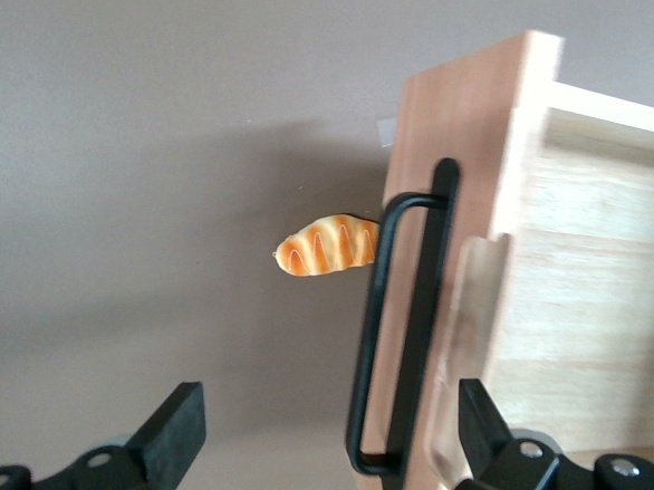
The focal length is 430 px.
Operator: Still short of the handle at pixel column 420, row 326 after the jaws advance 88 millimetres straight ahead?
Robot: Nope
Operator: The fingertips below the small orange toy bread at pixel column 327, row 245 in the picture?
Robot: Yep
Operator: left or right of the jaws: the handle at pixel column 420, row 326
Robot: Right
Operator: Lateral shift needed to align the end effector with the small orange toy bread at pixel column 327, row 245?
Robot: 21 millimetres left
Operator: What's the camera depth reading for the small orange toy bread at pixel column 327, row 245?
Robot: 458 millimetres
